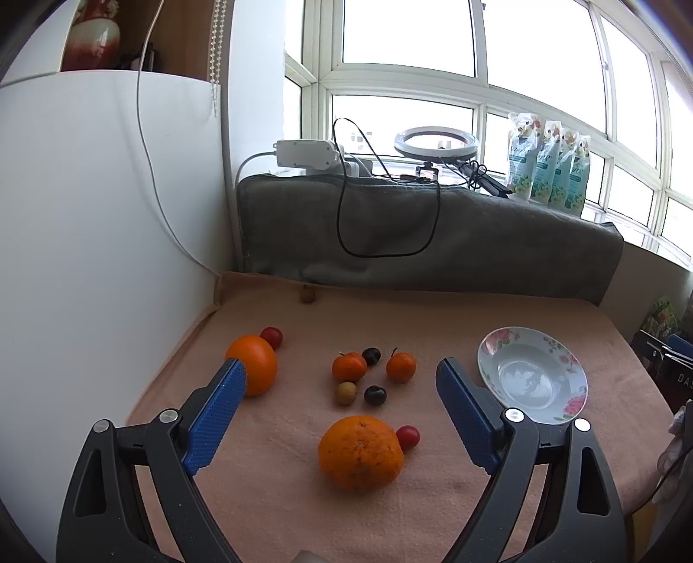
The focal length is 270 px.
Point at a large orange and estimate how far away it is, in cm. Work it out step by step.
Pixel: (251, 348)
Opposite edges: (240, 337), (268, 389)
Size in the image = √((268 − 240)² + (389 − 337)²) = 59 px
Physical size ≈ 6.6 cm
Distance from the camera = focal length × physical size ÷ size in the image = 270 × 6.6 ÷ 59 = 30.2 cm
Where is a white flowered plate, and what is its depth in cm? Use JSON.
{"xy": [530, 372], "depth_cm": 29.3}
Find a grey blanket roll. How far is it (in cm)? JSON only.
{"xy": [494, 245], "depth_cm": 39.1}
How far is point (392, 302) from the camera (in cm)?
45.1
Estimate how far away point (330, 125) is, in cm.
101.1
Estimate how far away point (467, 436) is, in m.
0.074
